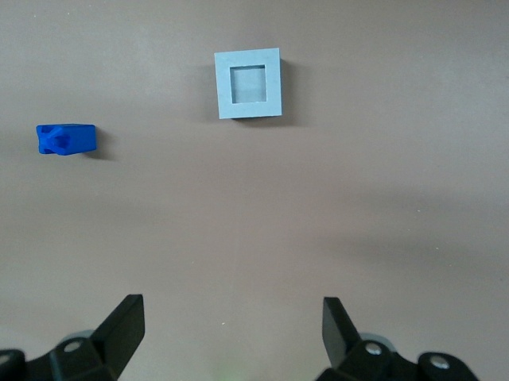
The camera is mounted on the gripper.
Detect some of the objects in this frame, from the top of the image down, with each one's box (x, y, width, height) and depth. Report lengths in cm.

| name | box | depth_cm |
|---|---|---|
| blue plastic block | [215, 48, 67, 71] | 44.3 |
| blue plastic block | [37, 124, 59, 32] | 49.1 |

